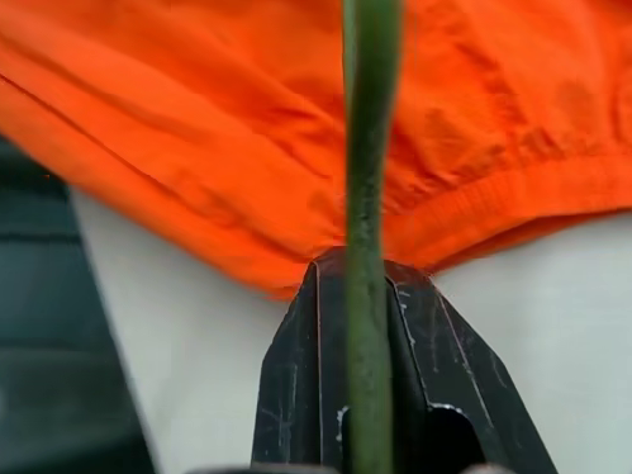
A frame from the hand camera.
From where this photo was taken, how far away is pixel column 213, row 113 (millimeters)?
~189 millimeters
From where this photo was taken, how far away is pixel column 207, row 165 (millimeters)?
~179 millimeters
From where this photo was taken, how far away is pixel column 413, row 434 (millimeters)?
~61 millimeters
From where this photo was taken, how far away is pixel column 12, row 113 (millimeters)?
~186 millimeters
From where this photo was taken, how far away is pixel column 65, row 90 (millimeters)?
~189 millimeters
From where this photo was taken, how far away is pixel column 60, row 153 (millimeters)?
~182 millimeters
